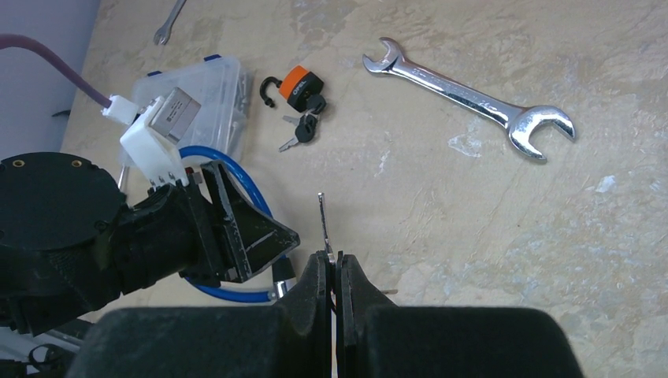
[request] How much is the distance from pixel x=607, y=313 to the wrench seen at x=465, y=94? Answer in a sentence.
[reply] The real-world distance between pixel x=607, y=313 and the wrench seen at x=465, y=94 is approximately 21.2 cm.
[request] Need the closer of pixel x=141, y=216 and pixel x=612, y=103 to the camera. Answer in a sentence.
[reply] From the camera's viewpoint, the closer of pixel x=141, y=216 and pixel x=612, y=103 is pixel x=141, y=216.
[request] Looking at this photo, what's the depth of the wrench seen at x=465, y=94? Answer in a sentence.
[reply] Relative to the camera, the wrench seen at x=465, y=94 sits at a depth of 32.5 cm.
[request] Pixel x=443, y=288 from pixel x=141, y=216, distance? Answer in a sentence.
[reply] Measured point to point, pixel x=443, y=288 and pixel x=141, y=216 are 24.8 cm apart.
[request] Is pixel x=629, y=320 in excess of 40 cm from the lens?
[reply] No
